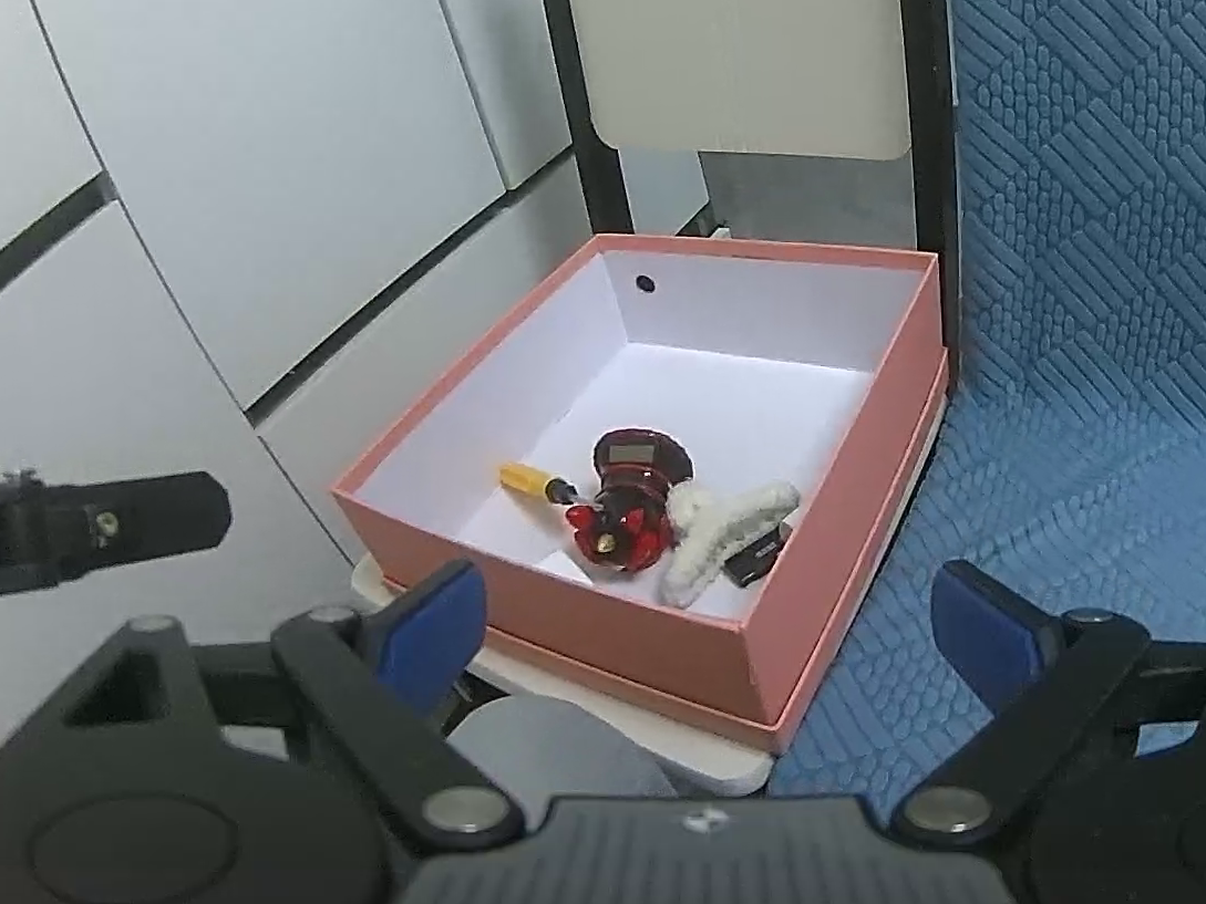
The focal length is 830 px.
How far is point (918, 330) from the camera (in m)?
0.541
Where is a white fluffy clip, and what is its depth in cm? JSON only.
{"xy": [711, 523], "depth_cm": 52.6}
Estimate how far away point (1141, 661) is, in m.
0.079
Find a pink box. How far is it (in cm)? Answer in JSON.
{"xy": [792, 364], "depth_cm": 69.2}
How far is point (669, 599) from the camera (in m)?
0.503
